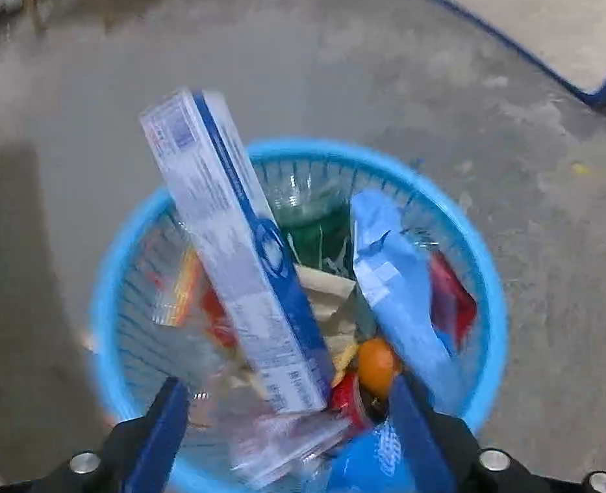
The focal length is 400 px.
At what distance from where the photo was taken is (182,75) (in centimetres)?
77.0

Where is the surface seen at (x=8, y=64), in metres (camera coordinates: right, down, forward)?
(-0.913, -0.607, 0.934)

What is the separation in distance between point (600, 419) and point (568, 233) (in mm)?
293

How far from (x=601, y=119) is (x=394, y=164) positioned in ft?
2.641

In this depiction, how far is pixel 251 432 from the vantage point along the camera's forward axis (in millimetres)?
227

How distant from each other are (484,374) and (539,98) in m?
0.785

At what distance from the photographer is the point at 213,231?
0.688 ft

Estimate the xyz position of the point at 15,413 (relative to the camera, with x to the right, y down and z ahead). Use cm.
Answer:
(-38.2, 21.3, 40.4)

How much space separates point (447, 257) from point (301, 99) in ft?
1.720

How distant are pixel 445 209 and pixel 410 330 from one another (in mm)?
108

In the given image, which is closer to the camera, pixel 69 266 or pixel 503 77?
pixel 69 266

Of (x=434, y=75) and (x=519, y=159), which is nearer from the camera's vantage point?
(x=519, y=159)

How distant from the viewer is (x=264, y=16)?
0.913 m

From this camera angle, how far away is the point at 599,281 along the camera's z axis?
505mm

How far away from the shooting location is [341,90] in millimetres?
721

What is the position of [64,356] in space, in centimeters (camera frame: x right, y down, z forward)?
(-31.3, 13.9, 45.1)

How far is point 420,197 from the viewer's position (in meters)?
0.292

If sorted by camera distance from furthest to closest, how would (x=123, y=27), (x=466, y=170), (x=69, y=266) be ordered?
(x=123, y=27)
(x=466, y=170)
(x=69, y=266)

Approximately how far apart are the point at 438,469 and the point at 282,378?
0.513 feet

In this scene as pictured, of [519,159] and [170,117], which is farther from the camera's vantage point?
[519,159]

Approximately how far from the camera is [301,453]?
21.4 cm

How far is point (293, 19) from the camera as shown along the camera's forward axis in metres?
0.898

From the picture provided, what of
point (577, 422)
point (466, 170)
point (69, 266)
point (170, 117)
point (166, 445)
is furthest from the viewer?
point (466, 170)
